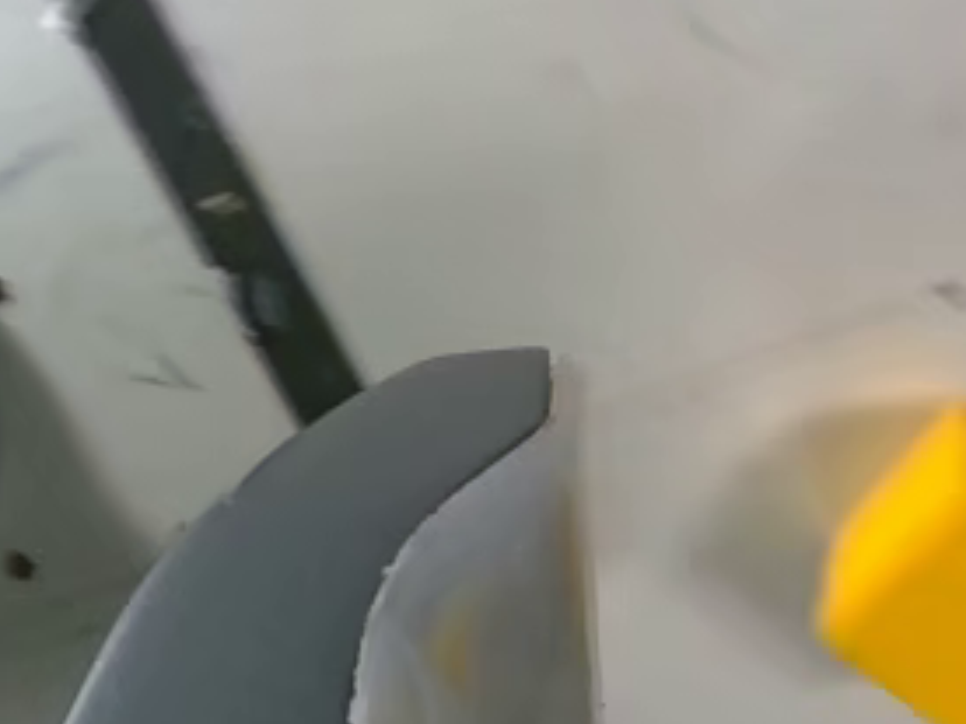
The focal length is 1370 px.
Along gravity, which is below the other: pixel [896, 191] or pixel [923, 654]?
Of pixel [896, 191] and pixel [923, 654], pixel [896, 191] is lower.
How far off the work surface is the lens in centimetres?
The lens's height over the work surface is 24.9 cm.
